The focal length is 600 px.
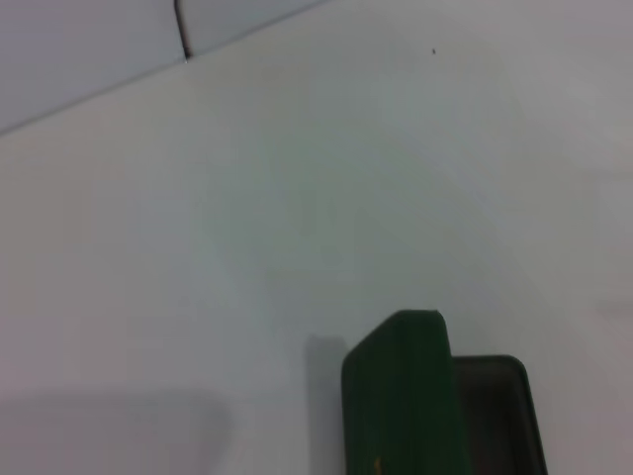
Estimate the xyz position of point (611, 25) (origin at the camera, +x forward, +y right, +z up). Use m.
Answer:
(0.374, 0.186, 0.132)

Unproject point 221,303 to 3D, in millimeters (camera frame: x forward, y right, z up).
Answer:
(281, -42, -30)

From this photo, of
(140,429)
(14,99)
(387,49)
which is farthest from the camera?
(387,49)

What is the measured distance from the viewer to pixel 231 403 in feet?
0.853

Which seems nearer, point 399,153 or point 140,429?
point 140,429

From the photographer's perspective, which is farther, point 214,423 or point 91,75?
point 91,75

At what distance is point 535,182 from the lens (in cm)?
31.8

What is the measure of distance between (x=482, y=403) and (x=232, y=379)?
10.8 centimetres

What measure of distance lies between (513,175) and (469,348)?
0.101 metres

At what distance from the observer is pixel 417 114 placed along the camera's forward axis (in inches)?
13.25

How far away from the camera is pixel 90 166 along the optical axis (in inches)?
12.30

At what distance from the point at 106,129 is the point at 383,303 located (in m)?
0.173

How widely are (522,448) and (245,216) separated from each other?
0.536 ft

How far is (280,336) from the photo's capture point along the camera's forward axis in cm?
27.5

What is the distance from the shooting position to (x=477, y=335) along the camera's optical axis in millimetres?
278

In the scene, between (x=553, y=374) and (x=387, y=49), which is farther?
(x=387, y=49)

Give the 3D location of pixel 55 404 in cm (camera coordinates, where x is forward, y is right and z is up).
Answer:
(25.7, -10.7, -7.0)

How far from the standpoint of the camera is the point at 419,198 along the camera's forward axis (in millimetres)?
312

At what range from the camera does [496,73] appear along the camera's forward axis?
0.352 meters

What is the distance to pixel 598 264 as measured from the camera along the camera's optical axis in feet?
0.977

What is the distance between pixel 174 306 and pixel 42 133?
12.3 centimetres

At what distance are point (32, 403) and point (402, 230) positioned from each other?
18.5 cm

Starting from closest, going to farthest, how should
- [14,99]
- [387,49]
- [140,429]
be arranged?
[140,429], [14,99], [387,49]
